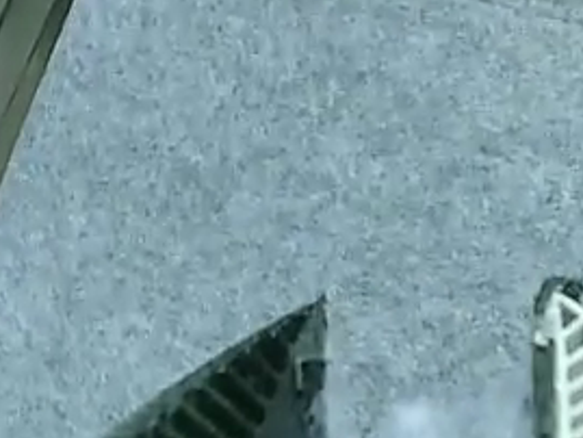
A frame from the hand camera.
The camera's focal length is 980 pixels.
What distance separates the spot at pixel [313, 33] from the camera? approx. 33.6 centimeters
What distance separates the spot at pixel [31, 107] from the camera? approx. 42.2 centimeters
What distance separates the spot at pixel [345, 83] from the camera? approx. 32.7 centimeters
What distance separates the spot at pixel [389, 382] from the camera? approx. 30.9 centimeters
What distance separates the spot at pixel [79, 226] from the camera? approx. 37.8 centimeters
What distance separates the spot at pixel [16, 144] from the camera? approx. 42.7 centimeters
